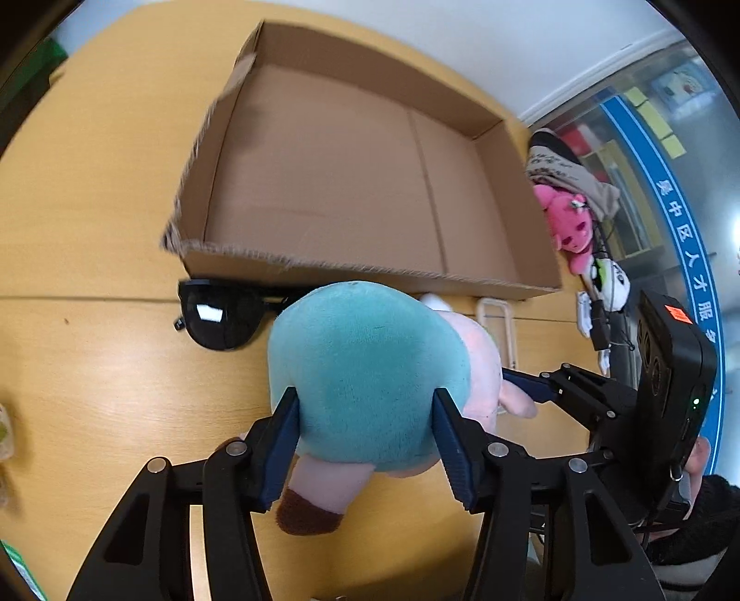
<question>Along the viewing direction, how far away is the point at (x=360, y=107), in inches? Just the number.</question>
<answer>12.4</answer>
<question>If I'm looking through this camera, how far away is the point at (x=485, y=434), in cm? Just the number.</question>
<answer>8.2</answer>
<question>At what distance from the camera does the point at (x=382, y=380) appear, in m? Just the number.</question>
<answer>0.107</answer>
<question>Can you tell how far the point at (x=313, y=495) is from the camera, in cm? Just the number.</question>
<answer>9.2</answer>
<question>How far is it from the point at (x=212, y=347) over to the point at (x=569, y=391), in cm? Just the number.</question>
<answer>24.9</answer>
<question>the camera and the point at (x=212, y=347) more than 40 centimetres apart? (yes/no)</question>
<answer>No</answer>
